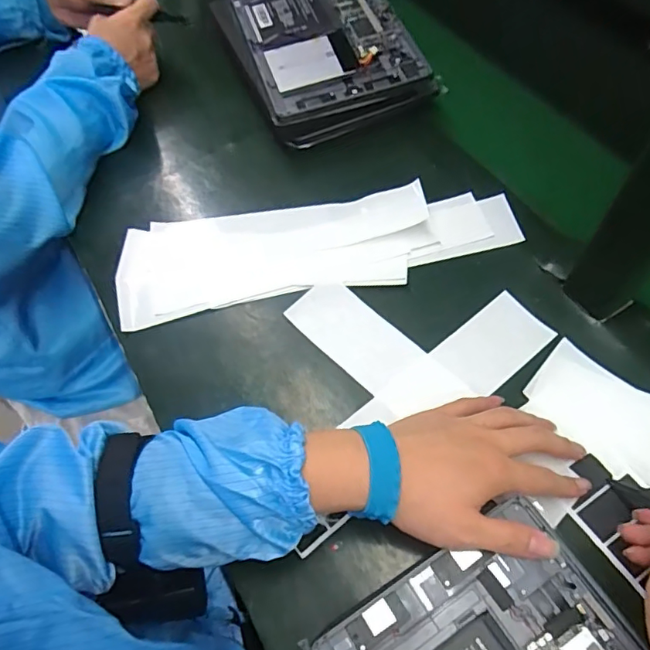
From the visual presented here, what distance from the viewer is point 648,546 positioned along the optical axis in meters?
0.298

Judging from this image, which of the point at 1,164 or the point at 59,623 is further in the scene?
the point at 1,164

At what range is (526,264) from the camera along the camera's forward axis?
0.453m

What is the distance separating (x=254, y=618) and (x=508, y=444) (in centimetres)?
20.6

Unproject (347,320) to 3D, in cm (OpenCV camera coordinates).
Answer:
(2.0, -0.3, 44.3)

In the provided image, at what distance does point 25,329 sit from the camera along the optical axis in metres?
0.703

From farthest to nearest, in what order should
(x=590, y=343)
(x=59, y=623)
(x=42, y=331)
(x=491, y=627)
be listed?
(x=42, y=331), (x=590, y=343), (x=491, y=627), (x=59, y=623)

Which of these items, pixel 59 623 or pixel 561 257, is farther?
pixel 561 257

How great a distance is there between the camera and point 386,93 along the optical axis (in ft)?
1.749

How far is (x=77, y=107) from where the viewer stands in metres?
0.562

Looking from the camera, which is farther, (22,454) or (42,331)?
(42,331)

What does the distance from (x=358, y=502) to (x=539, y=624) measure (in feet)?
0.431

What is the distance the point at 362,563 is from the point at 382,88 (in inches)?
17.60

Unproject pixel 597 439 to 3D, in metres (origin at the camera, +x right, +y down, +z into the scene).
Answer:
(0.209, 0.088, 0.376)

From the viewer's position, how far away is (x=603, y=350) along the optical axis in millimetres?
402

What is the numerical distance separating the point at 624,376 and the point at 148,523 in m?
0.361

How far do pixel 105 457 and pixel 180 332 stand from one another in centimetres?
15.8

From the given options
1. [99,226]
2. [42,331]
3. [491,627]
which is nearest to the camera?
[491,627]

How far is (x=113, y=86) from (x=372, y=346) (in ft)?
1.330

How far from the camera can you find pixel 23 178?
0.498m

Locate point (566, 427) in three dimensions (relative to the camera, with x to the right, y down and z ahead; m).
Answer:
(0.187, 0.080, 0.381)

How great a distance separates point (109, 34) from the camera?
0.600 m

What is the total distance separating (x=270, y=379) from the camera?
1.389ft
